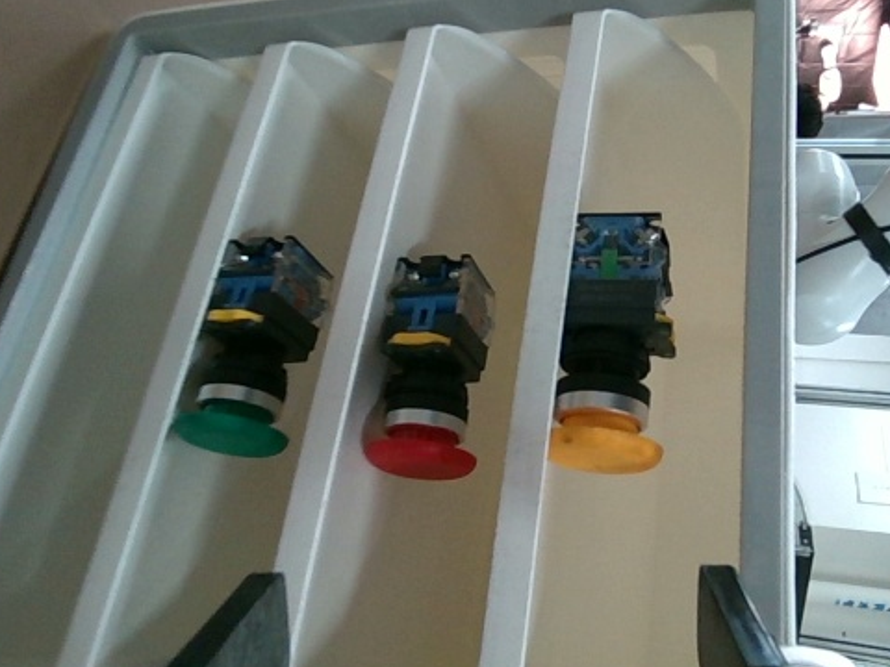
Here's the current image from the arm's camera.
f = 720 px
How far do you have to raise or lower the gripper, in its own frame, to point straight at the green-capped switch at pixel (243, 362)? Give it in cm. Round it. Shift 4 cm up.
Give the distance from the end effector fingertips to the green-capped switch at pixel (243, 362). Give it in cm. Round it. 14 cm from the fingertips.
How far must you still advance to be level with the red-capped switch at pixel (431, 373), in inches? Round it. 4 in in the pointing direction.
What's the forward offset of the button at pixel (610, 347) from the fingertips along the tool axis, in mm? 66 mm forward.
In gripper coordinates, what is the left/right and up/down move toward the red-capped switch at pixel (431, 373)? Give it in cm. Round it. It's 3 cm left and 3 cm up.
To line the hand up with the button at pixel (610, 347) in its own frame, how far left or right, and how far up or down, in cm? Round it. Move 3 cm right and 5 cm up.
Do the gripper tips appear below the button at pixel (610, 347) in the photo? Yes.
